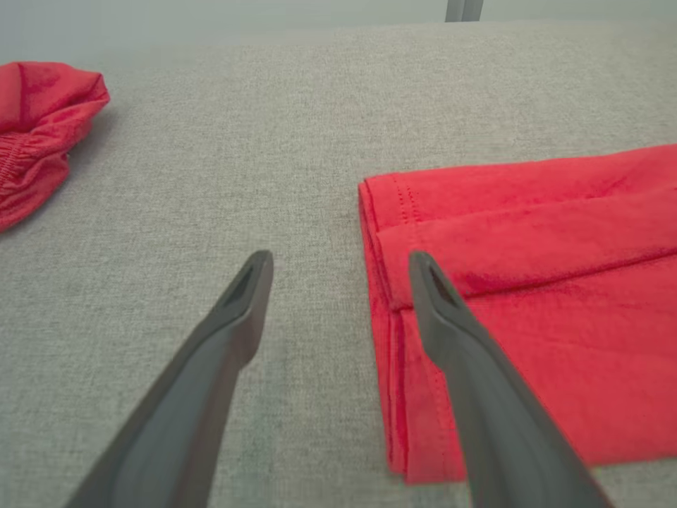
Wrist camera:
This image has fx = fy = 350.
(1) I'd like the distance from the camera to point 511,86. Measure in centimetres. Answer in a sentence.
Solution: From the lens, point 511,86 is about 22.8 cm away.
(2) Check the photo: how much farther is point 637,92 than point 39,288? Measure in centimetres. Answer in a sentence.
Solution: Point 637,92 sits deeper in the scene than point 39,288, by 7.2 cm.
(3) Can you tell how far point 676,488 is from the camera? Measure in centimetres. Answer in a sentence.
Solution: As far as I can tell, point 676,488 is 10.7 cm from the camera.
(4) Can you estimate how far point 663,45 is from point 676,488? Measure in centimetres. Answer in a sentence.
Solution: The actual distance between point 676,488 and point 663,45 is close to 33.0 cm.
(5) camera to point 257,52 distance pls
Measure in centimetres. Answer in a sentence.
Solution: Relative to the camera, point 257,52 sits at a depth of 28.0 cm.
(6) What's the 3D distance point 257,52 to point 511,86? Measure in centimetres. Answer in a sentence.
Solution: In the real scene, point 257,52 and point 511,86 are separated by 19.8 cm, point to point.
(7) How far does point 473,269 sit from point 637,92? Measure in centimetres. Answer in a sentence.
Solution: The distance of point 637,92 from point 473,269 is about 20.3 cm.
